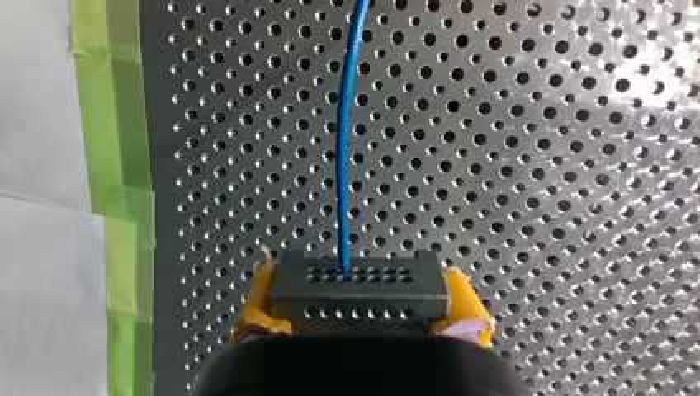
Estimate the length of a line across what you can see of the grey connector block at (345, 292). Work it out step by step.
Actual size ~ 4.1 cm
Edge pixels: (271, 292), (446, 292)
Size in the image = 446 - 271 = 175 px
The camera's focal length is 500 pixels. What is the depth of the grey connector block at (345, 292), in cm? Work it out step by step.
Depth = focal length * actual size / size in the image = 500 * 4.1 / 175 = 11.7 cm
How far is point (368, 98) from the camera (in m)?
0.33
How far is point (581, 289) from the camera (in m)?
0.35
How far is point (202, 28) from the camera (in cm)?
33.2
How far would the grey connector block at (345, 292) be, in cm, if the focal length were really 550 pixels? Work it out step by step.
Depth = focal length * actual size / size in the image = 550 * 4.1 / 175 = 12.9 cm
